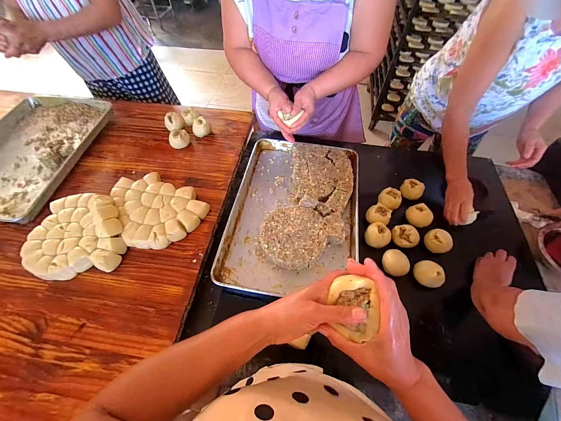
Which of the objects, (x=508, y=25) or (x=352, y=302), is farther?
(x=508, y=25)

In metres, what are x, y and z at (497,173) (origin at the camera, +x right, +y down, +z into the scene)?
(0.844, -0.142, 0.927)

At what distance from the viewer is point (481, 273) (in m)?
0.680

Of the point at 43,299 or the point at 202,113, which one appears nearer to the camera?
the point at 43,299

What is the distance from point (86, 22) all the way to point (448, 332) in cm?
151.4

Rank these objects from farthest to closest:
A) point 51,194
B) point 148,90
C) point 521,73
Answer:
point 148,90 > point 51,194 > point 521,73

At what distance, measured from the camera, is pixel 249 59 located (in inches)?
30.50

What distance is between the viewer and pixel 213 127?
1007mm

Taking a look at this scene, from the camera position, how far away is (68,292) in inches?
25.65

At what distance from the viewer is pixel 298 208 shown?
771mm

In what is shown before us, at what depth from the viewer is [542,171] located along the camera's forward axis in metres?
0.966

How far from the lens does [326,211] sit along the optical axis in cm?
77.0

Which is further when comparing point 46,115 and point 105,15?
point 46,115

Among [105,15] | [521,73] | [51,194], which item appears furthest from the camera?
[105,15]

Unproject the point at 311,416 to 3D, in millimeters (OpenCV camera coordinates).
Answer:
(32, 216, 250)

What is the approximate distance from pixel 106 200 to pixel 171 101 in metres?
0.826

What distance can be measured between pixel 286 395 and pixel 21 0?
58.52 inches

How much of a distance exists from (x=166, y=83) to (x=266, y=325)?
1.442 metres

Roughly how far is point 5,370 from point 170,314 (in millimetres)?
375

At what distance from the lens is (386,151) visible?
4.038 feet

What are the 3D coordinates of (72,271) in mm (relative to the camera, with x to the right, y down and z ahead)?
(-574, 167, 660)

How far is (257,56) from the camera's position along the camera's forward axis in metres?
0.778

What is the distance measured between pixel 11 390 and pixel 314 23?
115.0 centimetres
